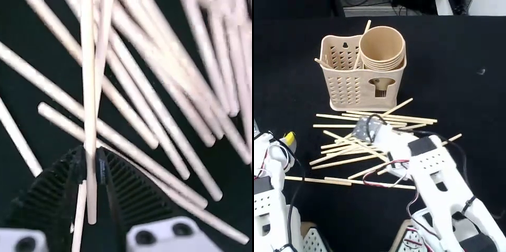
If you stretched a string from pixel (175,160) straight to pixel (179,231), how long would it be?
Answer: Going straight from pixel (175,160) to pixel (179,231) covers 8.8 centimetres.
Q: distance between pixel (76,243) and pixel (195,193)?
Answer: In the real scene, pixel (76,243) and pixel (195,193) are separated by 9.3 centimetres, point to point.
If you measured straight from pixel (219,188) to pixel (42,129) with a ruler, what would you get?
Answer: The distance separating pixel (219,188) and pixel (42,129) is roughly 13.3 centimetres.
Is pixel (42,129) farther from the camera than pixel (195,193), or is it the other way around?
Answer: Of the two, pixel (42,129) and pixel (195,193), the farther is pixel (195,193).
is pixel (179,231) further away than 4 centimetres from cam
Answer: Yes.
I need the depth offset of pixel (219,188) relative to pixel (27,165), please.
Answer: Relative to the camera, pixel (219,188) is deeper than pixel (27,165) by 3.4 centimetres.
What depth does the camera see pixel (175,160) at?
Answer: From the lens, pixel (175,160) is about 16.5 centimetres away.
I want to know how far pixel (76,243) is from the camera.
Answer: As far as I can tell, pixel (76,243) is 17.0 centimetres from the camera.
